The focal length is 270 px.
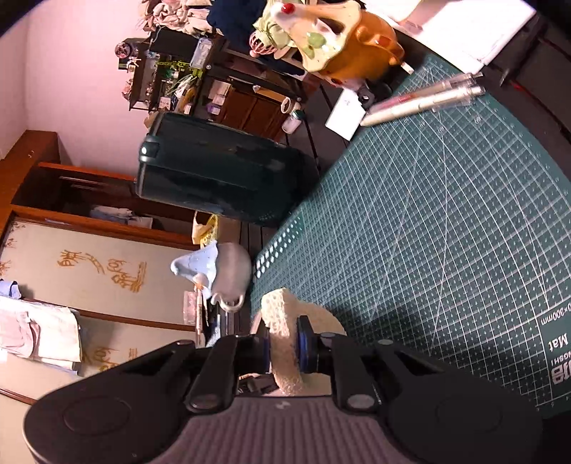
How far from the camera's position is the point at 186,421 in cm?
4.7

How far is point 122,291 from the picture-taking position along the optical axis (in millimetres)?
1616

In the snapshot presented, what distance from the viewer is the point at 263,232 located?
475 mm

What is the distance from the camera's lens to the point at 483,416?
0.130 feet

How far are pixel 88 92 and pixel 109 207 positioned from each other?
4.634 ft

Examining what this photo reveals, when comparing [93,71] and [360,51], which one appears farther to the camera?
[93,71]

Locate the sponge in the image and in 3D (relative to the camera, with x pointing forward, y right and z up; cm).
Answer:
(282,336), at (11.5, -0.1, -3.3)

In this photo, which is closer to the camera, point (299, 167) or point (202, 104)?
point (299, 167)

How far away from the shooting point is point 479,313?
0.425ft

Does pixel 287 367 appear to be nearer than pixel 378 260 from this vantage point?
Yes

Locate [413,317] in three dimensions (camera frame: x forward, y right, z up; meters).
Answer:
(0.178, 0.096, -0.042)

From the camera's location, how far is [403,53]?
173 mm

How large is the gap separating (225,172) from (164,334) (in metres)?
1.643

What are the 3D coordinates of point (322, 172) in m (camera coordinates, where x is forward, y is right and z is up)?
(0.333, 0.051, 0.116)

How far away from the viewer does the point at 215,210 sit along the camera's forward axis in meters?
0.392

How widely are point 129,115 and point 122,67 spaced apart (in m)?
0.501

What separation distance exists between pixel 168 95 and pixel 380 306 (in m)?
2.224

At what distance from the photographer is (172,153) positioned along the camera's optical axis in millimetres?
258
